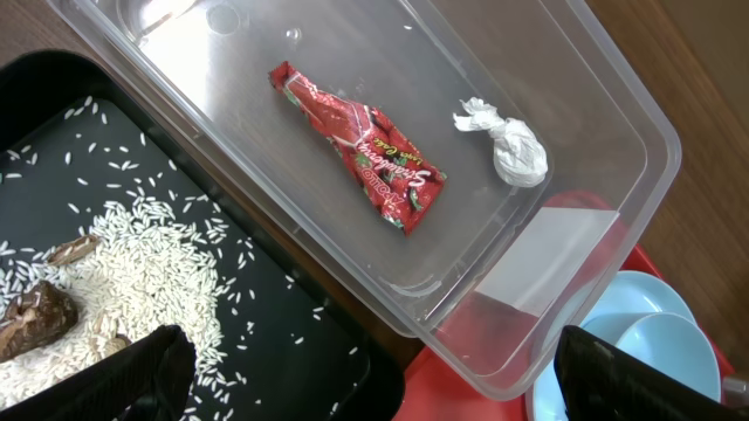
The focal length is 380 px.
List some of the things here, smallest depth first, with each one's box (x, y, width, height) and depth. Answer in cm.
- brown dried leaf: [47, 235, 52, 32]; 21.0 cm
- black tray: [0, 51, 404, 369]; 24.7 cm
- clear plastic container: [50, 0, 630, 400]; 25.9 cm
- red candy wrapper: [270, 62, 176, 173]; 26.0 cm
- crumpled white tissue: [453, 97, 95, 90]; 26.8 cm
- light blue plate: [525, 271, 171, 150]; 32.5 cm
- light blue cup: [584, 312, 137, 89]; 33.0 cm

